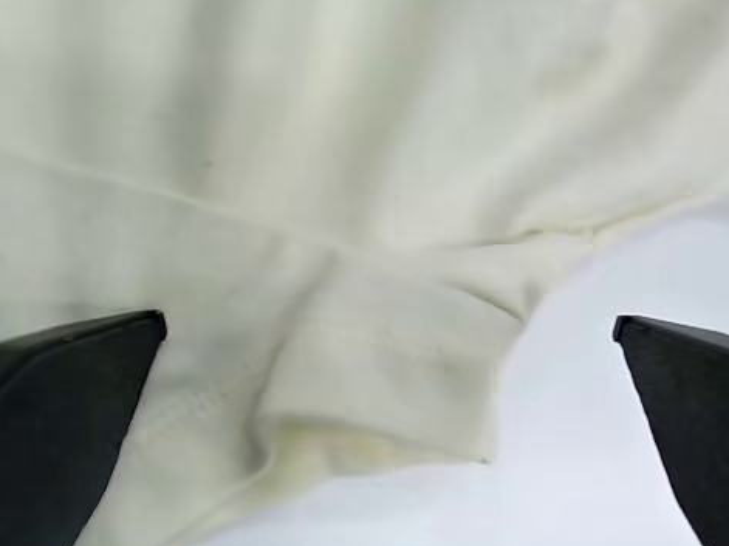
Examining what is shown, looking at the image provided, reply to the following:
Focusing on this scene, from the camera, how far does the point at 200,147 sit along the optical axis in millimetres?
106

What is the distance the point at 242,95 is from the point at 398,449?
8.6 cm

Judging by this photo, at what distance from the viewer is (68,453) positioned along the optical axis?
0.074 meters

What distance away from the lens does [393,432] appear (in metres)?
0.100

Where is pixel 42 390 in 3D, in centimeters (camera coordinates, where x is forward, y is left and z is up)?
(6.8, 4.5, -1.7)

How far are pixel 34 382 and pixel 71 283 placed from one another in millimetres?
41

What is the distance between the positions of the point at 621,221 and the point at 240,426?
12.3 centimetres

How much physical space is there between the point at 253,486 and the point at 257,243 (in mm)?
51

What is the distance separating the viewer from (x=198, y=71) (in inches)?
4.20

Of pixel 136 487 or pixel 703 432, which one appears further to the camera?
pixel 136 487

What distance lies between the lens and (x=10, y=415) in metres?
0.062

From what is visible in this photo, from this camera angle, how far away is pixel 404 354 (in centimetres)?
10.6

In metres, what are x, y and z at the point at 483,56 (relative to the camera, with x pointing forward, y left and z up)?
(0.118, -0.030, 0.054)

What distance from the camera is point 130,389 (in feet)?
0.286

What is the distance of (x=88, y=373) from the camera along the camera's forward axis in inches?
3.07

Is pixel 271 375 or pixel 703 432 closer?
pixel 703 432

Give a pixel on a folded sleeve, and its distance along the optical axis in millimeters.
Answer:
[395, 376], 104 millimeters
